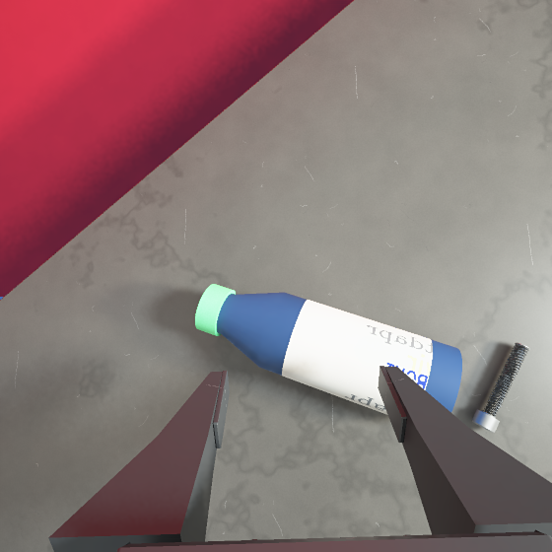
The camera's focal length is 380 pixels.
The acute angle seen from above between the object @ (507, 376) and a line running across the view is 61°.
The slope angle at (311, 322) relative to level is 27°.
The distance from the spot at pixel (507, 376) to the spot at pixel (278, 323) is 0.136 m.
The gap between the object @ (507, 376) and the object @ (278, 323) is 0.024 m.
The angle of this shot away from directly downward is 13°.
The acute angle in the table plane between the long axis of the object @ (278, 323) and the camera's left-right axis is 19°.
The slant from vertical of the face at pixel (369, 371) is 81°.
